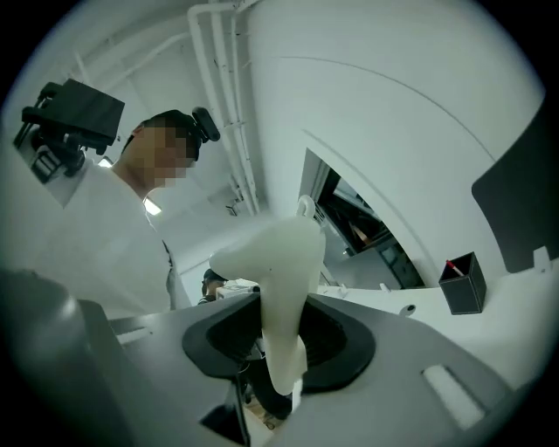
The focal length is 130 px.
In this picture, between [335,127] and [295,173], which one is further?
[295,173]

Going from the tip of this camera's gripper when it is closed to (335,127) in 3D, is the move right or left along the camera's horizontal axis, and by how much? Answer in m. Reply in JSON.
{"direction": "right", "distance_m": 0.312}

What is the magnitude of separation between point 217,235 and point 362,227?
2868 mm

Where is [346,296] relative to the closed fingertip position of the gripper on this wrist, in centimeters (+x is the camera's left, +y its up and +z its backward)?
(-50.6, -48.0, -75.5)

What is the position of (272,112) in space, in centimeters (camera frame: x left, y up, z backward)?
(6.6, 108.7, -103.2)

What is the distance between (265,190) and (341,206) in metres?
1.77

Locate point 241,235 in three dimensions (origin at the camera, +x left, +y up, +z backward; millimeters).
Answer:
(880, -223, -2950)

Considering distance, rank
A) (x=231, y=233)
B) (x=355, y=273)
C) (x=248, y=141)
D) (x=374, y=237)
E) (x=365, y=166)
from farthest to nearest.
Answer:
1. (x=231, y=233)
2. (x=248, y=141)
3. (x=374, y=237)
4. (x=355, y=273)
5. (x=365, y=166)

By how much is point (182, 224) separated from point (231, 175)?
201.0 cm

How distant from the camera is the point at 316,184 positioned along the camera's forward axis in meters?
1.33

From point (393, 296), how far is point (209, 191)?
11.559 feet

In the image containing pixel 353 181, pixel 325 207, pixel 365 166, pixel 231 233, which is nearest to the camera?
pixel 365 166

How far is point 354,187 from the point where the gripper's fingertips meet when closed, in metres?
0.77

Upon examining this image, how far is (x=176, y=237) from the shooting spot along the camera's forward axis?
112.97 inches

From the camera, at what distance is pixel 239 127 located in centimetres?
135.1

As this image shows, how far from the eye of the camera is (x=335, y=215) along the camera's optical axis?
1463 mm

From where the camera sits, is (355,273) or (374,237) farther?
(374,237)

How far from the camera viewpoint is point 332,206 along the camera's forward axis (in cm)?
148.7

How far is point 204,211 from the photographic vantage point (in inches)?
123.39

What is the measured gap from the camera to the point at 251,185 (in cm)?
232.4

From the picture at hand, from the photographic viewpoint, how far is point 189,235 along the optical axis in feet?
9.53

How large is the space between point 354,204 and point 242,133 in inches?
64.57

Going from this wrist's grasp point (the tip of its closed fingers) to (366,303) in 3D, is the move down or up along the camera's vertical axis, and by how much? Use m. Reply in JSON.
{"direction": "down", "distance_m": 0.362}

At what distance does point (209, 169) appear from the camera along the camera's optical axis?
2441 millimetres

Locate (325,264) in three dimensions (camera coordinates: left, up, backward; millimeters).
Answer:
(-920, -798, -2533)

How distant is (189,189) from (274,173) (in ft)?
6.86

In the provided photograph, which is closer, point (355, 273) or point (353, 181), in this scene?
point (353, 181)
